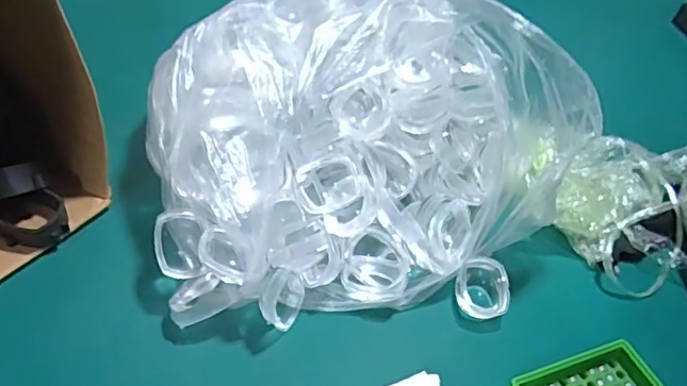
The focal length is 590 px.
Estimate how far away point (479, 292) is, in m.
0.391
